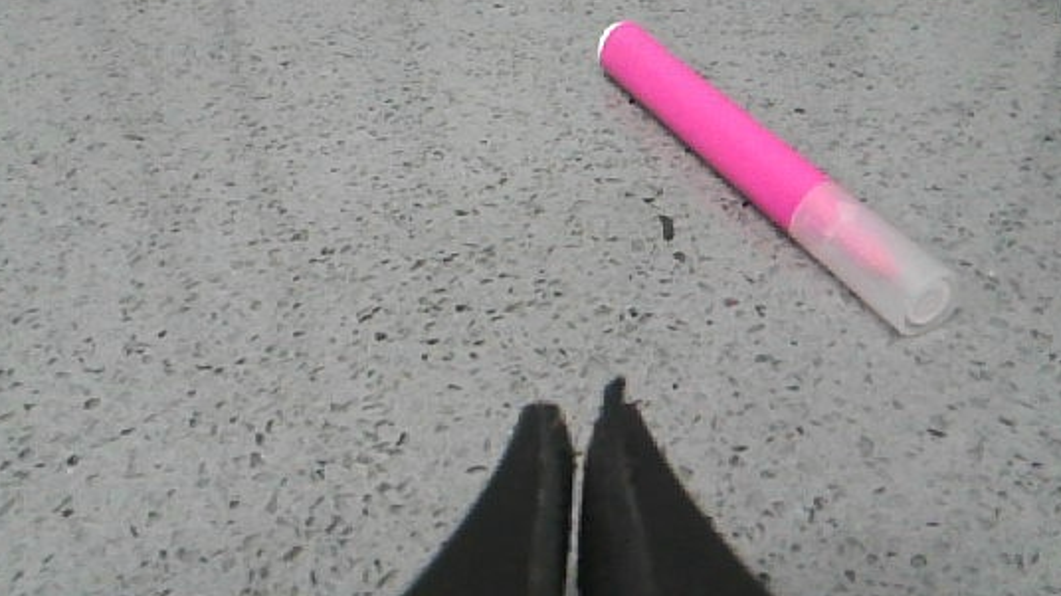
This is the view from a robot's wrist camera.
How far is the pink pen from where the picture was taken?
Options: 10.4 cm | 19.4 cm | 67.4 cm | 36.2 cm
19.4 cm

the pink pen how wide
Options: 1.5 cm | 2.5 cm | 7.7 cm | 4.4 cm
1.5 cm

